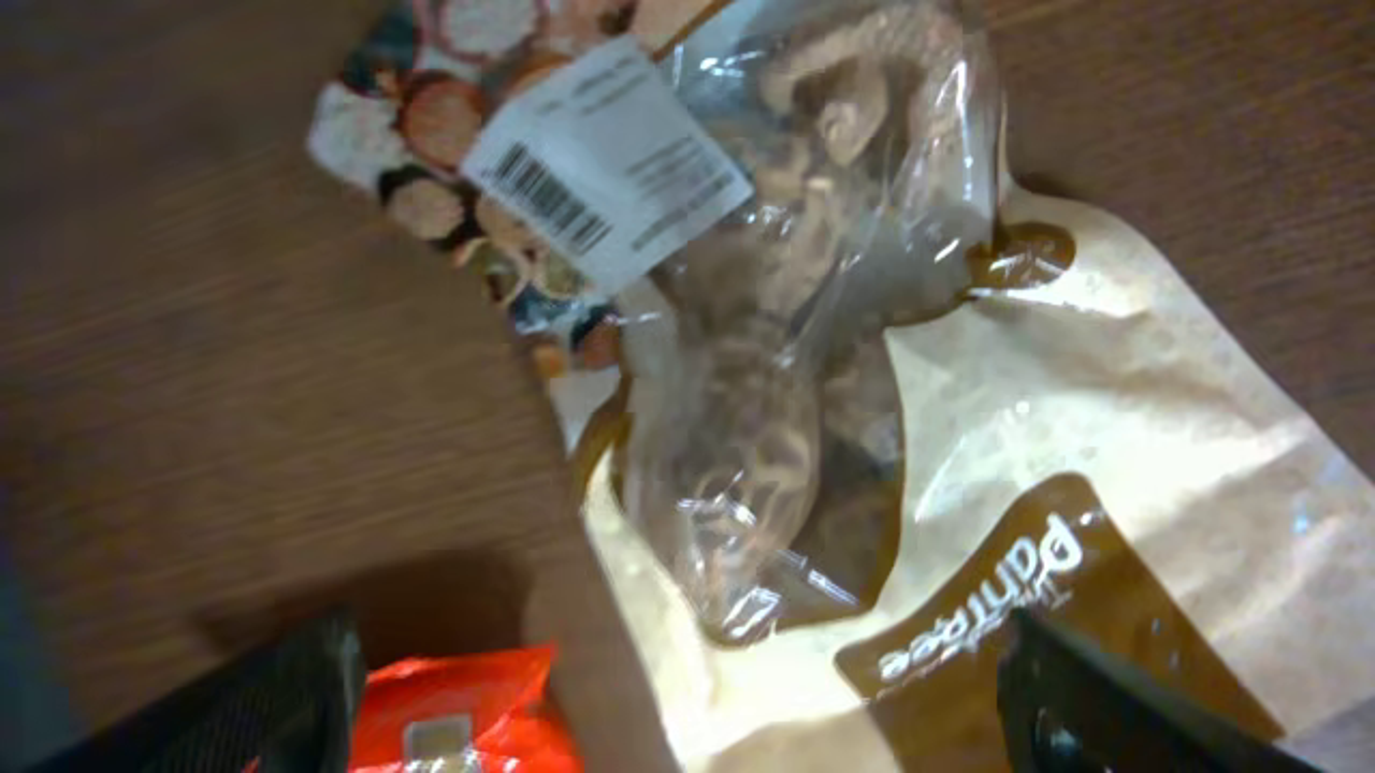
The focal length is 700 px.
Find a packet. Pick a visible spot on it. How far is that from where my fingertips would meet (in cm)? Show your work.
Where the fingertips would meet: pixel (679, 640), depth ≈ 9.5 cm
Packet: pixel (937, 426), depth ≈ 14.5 cm
Ahead = object depth − fingertip depth = 14.5 − 9.5 = 5.0 cm
Right of the fingertips ≈ 5.4 cm
Down from the fingertips ≈ -2.6 cm
Total distance = √(ahead² + right² + down²) = √(5.0² + 5.4² + (-2.6)²) = 7.8 cm
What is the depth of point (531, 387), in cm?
18.4
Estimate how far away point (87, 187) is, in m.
0.19
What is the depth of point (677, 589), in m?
0.14
